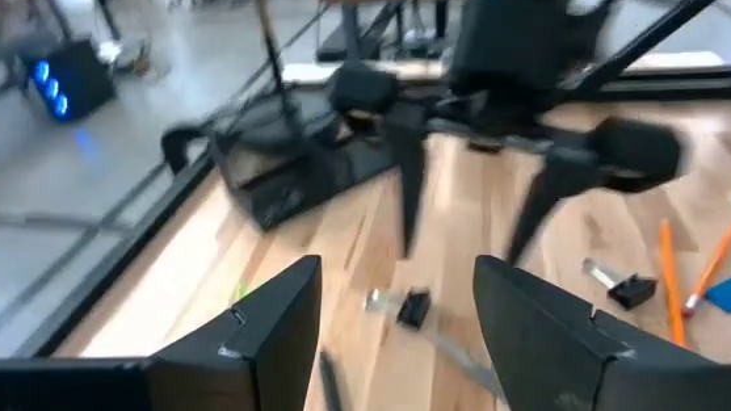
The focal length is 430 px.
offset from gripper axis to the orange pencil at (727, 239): 310 mm right / 103 mm down
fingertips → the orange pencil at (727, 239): 408 mm
